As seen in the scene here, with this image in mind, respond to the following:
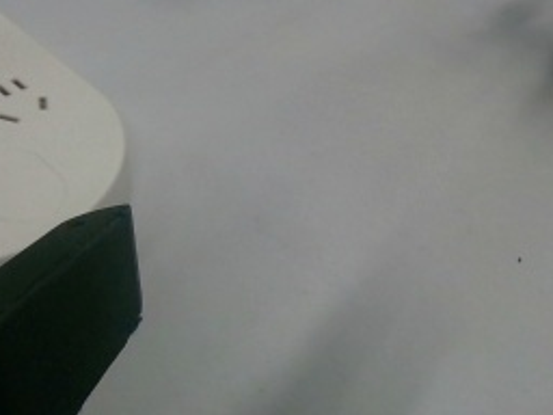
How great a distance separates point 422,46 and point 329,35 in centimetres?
7.0

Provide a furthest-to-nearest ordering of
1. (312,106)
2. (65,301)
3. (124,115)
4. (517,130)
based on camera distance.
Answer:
(517,130) > (312,106) > (124,115) > (65,301)

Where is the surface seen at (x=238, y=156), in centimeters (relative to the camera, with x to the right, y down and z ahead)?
(-1.8, -2.5, 23.2)

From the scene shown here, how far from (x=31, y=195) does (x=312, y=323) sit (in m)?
0.110

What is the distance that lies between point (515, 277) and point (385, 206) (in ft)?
0.229

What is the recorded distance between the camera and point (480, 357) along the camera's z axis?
0.187 metres

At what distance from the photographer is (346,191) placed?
0.230 m

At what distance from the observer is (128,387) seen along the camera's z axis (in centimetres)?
16.3

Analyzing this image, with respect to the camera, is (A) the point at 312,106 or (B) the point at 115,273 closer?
(B) the point at 115,273

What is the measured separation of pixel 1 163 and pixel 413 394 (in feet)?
0.557

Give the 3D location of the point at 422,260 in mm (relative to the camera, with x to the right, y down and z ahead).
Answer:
(67, 24, 212)

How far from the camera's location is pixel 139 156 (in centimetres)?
22.2

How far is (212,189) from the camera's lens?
8.55 inches

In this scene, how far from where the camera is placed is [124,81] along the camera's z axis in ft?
0.819

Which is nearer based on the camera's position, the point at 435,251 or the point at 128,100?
the point at 435,251

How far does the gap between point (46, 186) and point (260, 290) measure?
0.086m

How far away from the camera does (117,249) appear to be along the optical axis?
84mm

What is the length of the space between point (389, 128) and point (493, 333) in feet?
0.408

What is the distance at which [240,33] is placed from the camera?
293 mm

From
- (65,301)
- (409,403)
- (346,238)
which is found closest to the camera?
(65,301)

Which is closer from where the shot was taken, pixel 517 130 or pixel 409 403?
pixel 409 403

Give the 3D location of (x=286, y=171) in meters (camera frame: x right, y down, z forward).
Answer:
(0.005, -0.018, 0.231)

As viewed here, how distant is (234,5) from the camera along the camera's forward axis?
1.016 feet
